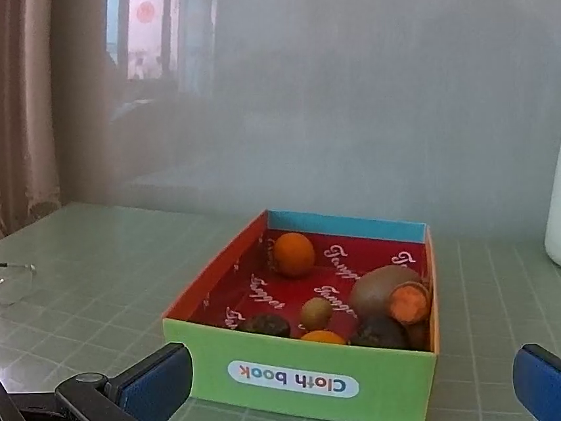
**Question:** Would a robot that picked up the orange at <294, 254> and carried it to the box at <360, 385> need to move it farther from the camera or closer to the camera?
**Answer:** closer

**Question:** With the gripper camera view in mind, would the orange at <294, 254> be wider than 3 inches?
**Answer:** no

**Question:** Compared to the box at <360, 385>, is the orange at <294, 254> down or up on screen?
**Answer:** up

